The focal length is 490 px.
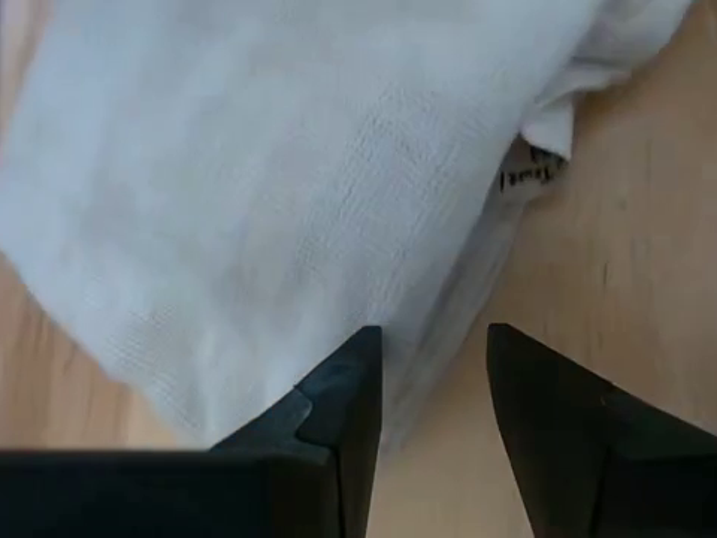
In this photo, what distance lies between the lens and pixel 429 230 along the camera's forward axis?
113 mm

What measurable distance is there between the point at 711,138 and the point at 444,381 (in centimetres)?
10.3

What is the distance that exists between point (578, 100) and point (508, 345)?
3.51 inches

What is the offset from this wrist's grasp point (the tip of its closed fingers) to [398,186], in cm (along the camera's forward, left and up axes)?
(0.5, 0.8, 3.8)

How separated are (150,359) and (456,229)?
0.10 m

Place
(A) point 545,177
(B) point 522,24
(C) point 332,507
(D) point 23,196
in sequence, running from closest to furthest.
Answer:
1. (C) point 332,507
2. (B) point 522,24
3. (A) point 545,177
4. (D) point 23,196

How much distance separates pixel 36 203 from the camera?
177mm

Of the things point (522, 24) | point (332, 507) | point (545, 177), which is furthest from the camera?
point (545, 177)

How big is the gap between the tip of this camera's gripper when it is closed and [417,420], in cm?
5.4

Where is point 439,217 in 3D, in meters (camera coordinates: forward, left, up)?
(0.112, -0.019, 0.012)

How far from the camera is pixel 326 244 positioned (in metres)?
0.12

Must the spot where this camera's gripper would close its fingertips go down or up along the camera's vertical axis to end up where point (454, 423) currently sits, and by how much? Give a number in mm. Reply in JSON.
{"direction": "down", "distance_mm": 30}

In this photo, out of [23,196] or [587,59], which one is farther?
[23,196]

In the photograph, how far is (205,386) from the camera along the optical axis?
0.483 feet

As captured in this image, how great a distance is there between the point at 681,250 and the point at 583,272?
2.6cm

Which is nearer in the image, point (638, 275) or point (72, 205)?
point (638, 275)

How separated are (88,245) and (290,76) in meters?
0.09

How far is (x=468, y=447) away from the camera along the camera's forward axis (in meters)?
0.15

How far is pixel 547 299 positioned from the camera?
0.14 metres

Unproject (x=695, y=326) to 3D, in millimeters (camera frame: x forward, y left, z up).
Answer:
(125, -92, -16)

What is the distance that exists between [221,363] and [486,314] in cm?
8.1

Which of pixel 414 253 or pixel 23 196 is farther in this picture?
pixel 23 196

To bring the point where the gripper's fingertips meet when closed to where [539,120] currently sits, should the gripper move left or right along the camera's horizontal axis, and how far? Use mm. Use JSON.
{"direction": "right", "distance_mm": 28}

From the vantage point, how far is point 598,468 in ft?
0.20

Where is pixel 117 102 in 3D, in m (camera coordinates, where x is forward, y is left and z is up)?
(0.165, 0.080, 0.055)

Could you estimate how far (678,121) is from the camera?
0.13 m

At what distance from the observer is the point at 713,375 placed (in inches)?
4.85
